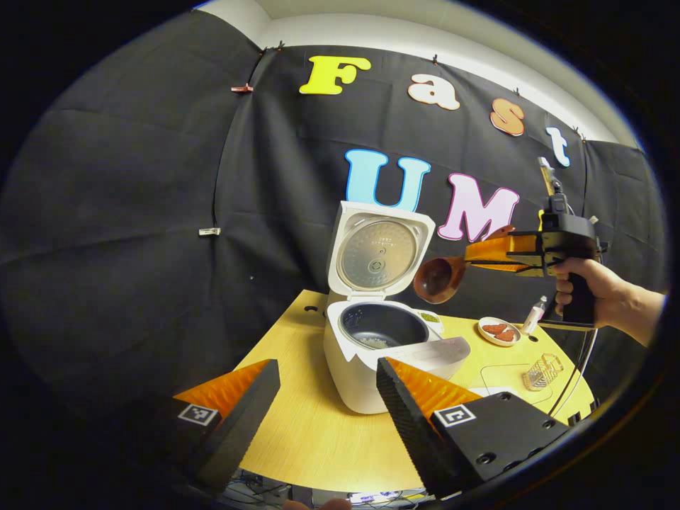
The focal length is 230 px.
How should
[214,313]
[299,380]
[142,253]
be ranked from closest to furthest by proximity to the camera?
[299,380] < [142,253] < [214,313]

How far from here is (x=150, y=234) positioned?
0.51m

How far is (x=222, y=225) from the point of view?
820 mm

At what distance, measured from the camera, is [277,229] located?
34.57 inches

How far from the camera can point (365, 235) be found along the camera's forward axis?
47.2 cm

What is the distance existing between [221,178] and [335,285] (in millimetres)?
672

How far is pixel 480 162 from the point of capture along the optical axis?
727 mm

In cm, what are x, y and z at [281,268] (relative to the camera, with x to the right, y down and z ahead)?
(-24.2, 6.2, 91.5)

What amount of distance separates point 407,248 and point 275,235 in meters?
0.56

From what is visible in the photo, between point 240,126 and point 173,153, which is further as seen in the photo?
point 240,126

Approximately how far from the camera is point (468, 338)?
2.166ft

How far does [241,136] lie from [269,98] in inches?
9.29

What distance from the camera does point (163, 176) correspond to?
0.51 meters

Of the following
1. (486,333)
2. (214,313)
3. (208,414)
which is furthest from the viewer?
(214,313)

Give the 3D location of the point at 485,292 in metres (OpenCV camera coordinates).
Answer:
(0.643, 0.183, 0.837)

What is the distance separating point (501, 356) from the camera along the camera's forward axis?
0.55 metres

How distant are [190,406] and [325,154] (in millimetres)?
895

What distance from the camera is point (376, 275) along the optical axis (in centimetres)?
53.8

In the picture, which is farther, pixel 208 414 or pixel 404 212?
pixel 404 212

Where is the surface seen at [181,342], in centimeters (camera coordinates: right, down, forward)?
(-62.4, 39.6, 67.6)

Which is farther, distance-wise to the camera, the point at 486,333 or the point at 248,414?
the point at 486,333

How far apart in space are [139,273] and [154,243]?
12.1cm

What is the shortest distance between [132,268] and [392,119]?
1084mm
